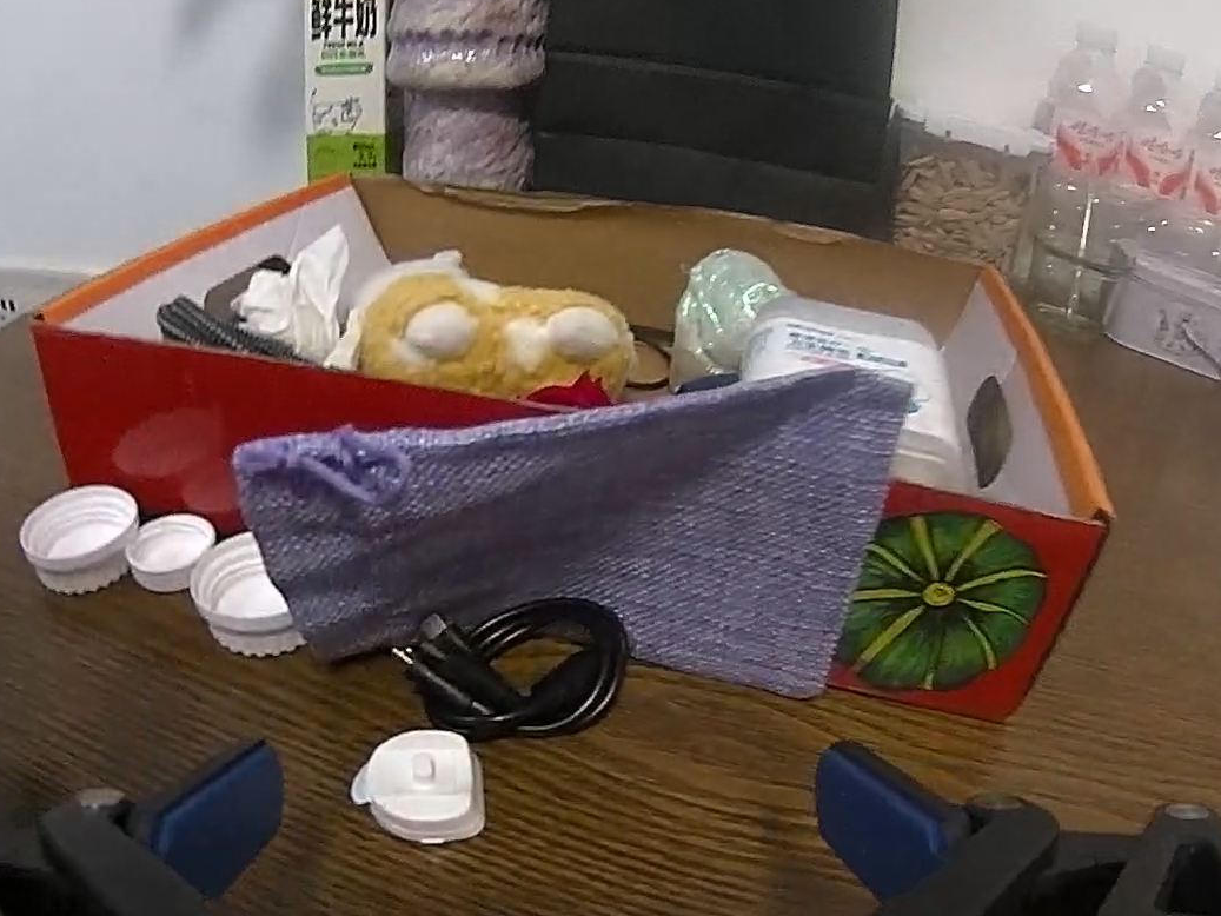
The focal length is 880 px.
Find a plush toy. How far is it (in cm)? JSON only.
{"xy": [431, 326], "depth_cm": 29.7}
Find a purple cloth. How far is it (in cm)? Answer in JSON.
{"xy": [718, 517], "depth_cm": 20.2}
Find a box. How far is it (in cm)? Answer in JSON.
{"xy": [967, 582], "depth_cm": 19.9}
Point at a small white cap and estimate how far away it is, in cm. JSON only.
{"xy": [78, 533], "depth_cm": 25.4}
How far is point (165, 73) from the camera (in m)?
0.808
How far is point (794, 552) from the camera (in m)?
0.202
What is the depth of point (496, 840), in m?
0.192
